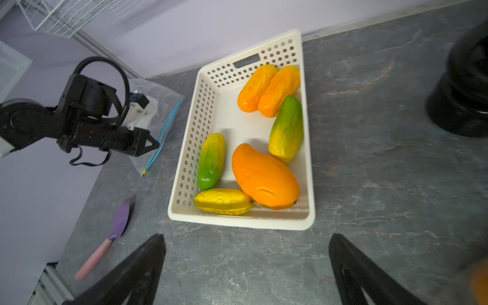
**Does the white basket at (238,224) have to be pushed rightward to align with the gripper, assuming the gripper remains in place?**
Yep.

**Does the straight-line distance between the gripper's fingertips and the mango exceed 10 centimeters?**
Yep.

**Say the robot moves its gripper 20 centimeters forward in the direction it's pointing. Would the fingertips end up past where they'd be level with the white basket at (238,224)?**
Yep.

